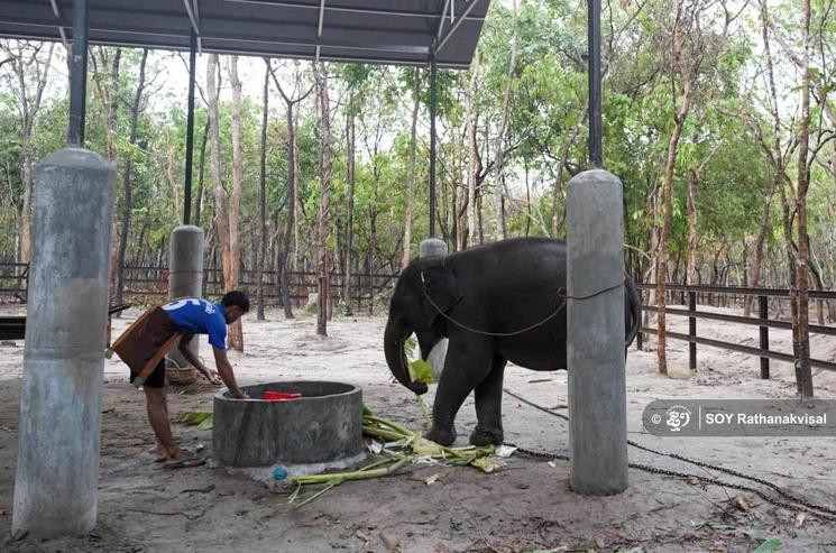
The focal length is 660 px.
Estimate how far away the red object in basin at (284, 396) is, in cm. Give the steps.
Endpoints: (262, 395), (302, 395)
Real span: about 31.6 cm
Span in the image = 302 - 262 = 40 px
Distance from the camera = focal length * real span / span in the image = 660 * 31.6 / 40 = 521.4 cm
